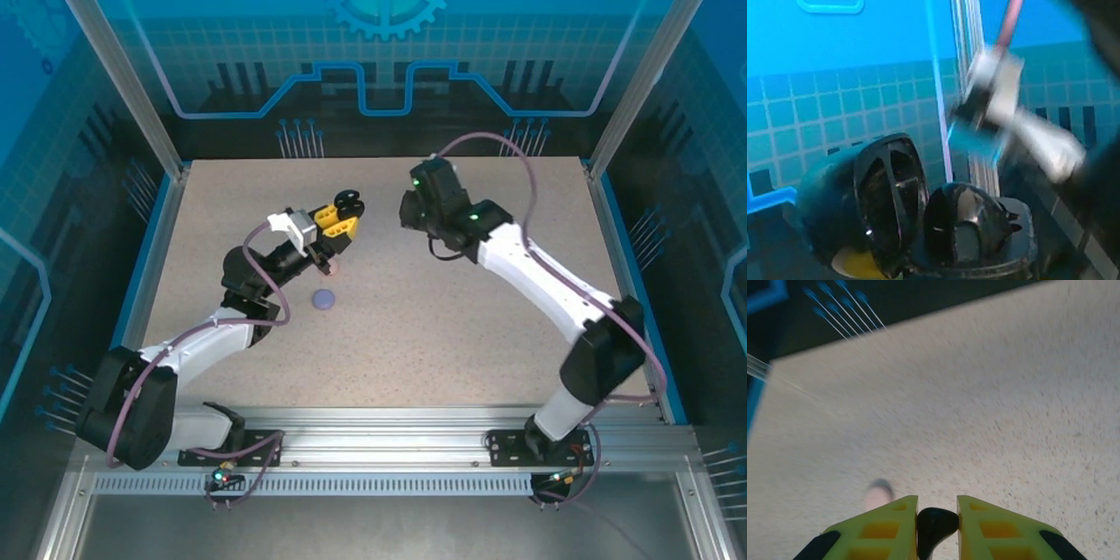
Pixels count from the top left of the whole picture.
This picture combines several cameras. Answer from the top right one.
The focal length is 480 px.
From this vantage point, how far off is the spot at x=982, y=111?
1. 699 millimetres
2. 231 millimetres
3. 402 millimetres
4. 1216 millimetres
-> 2
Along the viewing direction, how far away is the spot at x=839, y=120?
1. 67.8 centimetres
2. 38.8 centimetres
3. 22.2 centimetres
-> 1
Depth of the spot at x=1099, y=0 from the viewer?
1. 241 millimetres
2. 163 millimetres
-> 2
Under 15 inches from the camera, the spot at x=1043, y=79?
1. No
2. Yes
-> 1
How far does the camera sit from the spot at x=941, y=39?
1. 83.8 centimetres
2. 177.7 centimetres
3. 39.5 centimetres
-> 1
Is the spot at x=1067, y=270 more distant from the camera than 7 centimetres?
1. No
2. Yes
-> 2
